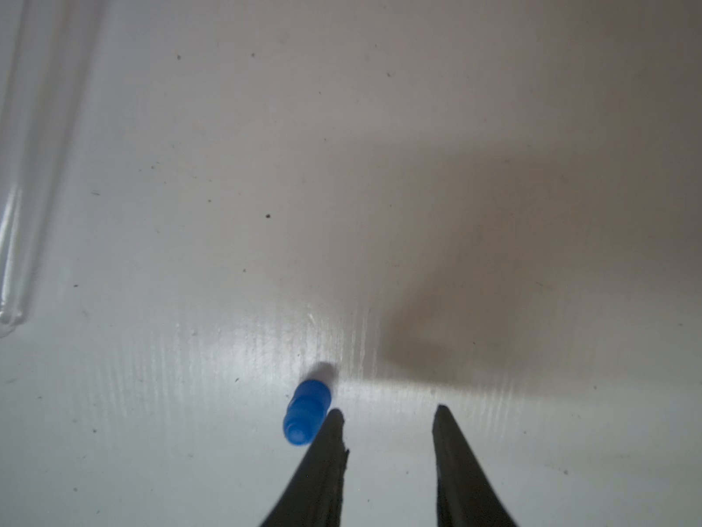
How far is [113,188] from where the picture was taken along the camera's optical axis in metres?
0.126

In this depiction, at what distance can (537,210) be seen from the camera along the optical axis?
10.9 centimetres

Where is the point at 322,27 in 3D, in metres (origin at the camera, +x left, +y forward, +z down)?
(0.010, 0.109, -0.081)

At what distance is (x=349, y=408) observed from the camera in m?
0.132

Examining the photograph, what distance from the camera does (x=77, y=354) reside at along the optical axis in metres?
0.139

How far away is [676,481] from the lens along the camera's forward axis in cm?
11.7

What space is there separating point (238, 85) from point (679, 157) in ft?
0.560

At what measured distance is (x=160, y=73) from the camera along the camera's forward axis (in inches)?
4.62

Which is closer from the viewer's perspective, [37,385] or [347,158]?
[347,158]

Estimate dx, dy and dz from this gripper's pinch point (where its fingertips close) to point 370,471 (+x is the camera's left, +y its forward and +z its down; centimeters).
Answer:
(0.1, 4.0, 3.9)

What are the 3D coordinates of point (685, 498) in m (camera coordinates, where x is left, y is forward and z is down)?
(-0.149, 0.118, 0.098)

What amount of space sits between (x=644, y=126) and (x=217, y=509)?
0.234 meters

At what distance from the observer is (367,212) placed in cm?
11.7

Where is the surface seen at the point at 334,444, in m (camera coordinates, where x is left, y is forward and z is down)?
(0.004, 0.081, 0.045)

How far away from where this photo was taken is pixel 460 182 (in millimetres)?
111

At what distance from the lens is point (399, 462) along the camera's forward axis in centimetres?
13.4

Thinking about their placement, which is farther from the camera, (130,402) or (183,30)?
(130,402)

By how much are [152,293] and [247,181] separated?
0.059 metres

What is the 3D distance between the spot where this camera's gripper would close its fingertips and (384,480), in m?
0.059

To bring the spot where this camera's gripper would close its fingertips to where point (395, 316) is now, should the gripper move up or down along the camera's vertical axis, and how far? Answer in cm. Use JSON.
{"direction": "up", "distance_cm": 2.8}

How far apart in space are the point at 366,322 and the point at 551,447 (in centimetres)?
9.7

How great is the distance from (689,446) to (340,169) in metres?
0.186

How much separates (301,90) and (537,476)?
0.182 m

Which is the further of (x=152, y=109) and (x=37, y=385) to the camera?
(x=37, y=385)

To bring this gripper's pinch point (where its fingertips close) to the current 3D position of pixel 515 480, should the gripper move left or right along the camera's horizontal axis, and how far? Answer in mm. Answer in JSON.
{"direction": "right", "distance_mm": 63}
